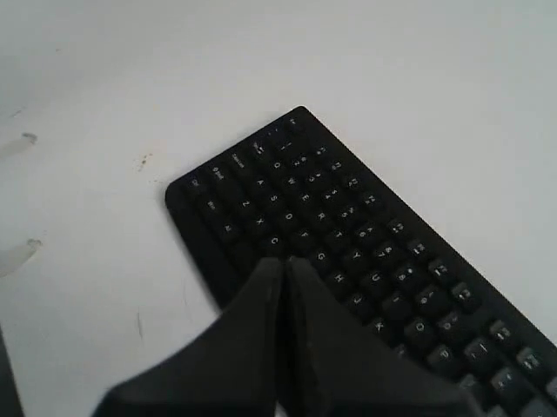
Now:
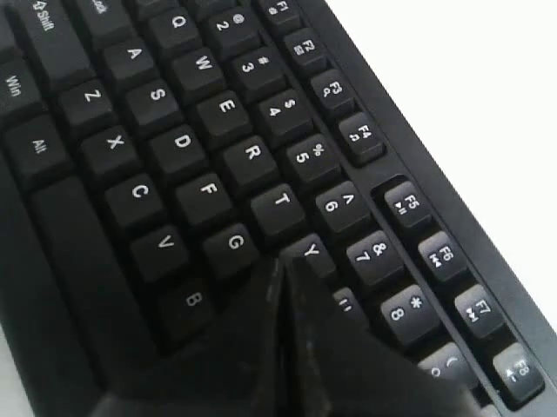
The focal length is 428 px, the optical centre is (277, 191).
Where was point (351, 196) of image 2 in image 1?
[370, 228]
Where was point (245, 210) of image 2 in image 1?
[323, 242]
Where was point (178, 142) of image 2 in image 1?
[287, 216]
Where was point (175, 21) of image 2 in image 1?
[275, 165]
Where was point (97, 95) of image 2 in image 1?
[248, 203]
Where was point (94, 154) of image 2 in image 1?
[251, 227]
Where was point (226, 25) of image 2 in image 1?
[298, 163]
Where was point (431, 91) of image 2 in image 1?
[405, 175]
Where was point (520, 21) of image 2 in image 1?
[448, 132]
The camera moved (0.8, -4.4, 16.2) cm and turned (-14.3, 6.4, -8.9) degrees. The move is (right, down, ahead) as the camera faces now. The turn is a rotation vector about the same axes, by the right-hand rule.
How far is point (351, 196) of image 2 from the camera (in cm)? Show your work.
Match in image 1: (370, 228)
Lens distortion: small
With the camera's turn undone = (370, 228) rotated by (14.3, -6.4, 8.9) degrees = (323, 131)
Parallax in y = 131 − 196 = -65 px
Pixels from centre = 131 − 191 = -60 px
Depth = (focal length × move down − pixels from centre × move ahead) / parallax = (428 × (-4.4) − (-60) × 16.2) / (-65) = (-1883.2 − (-972)) / (-65) = -911.2 / (-65) = 14.0 cm
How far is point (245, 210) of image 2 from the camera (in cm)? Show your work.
Match in image 1: (323, 242)
Lens distortion: small
With the camera's turn undone = (323, 242) rotated by (14.3, -6.4, 8.9) degrees = (275, 138)
Parallax in y = 138 − 210 = -72 px
Pixels from centre = 138 − 191 = -53 px
Depth = (focal length × move down − pixels from centre × move ahead) / parallax = (428 × (-4.4) − (-53) × 16.2) / (-72) = (-1883.2 − (-858.6)) / (-72) = -1024.6 / (-72) = 14.2 cm
